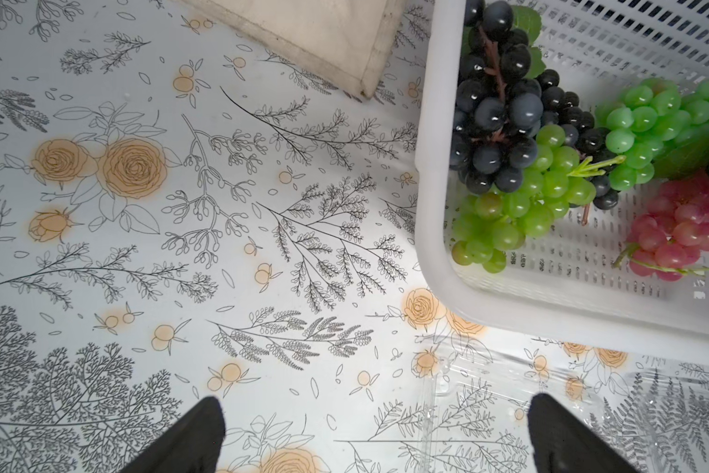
Say someone nudges the green leaf seen at (x=685, y=158) straight toward the middle of the picture. Would it slide right or left? -> Left
If this photo were rotated 90 degrees clockwise, would the green leaf seen at (x=685, y=158) end up nearer the top or bottom? -> Bottom
Suppose a camera move to centre the white perforated plastic basket seen at (x=642, y=15) is too small. Which side of centre will the white perforated plastic basket seen at (x=642, y=15) still be on, left or right? -> Right
Which way should the white perforated plastic basket seen at (x=642, y=15) slide to reach the farther side edge of the photo, right or left? -> Left
